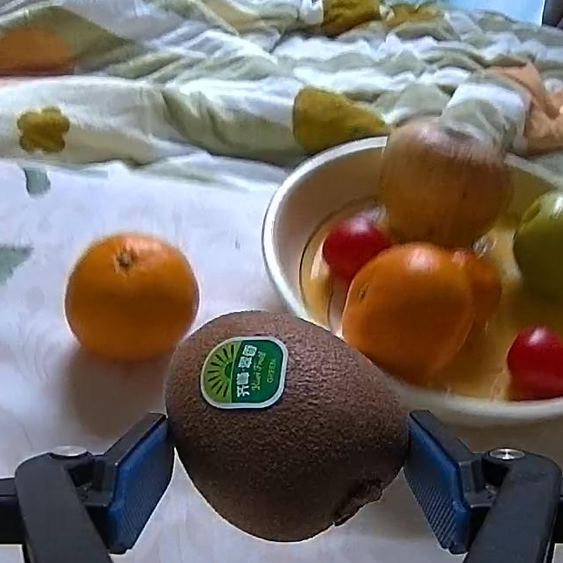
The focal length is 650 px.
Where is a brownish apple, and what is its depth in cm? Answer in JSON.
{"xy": [442, 186], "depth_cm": 30.7}
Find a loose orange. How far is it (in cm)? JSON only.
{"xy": [132, 295], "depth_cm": 25.8}
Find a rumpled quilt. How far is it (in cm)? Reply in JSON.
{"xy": [115, 81], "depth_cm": 75.2}
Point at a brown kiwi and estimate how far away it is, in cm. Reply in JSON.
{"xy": [289, 421], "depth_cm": 12.5}
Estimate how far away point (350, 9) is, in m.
1.096
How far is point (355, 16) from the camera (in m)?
1.083
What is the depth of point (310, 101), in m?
0.751
